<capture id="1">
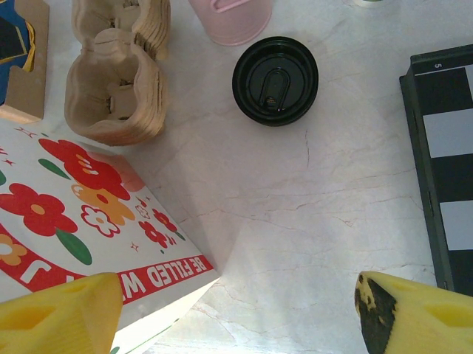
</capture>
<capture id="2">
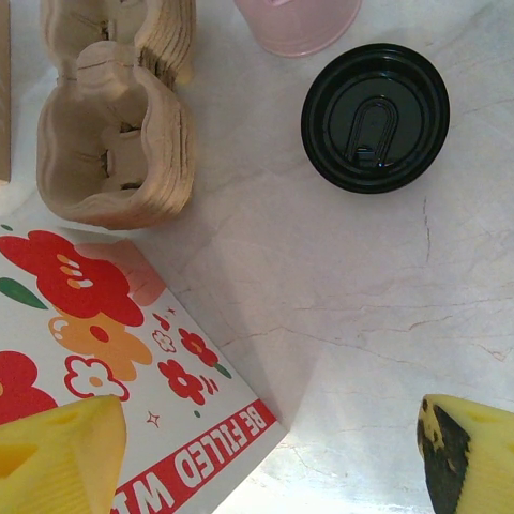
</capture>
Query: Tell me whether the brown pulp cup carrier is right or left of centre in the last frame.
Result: left
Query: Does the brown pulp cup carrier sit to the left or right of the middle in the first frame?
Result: left
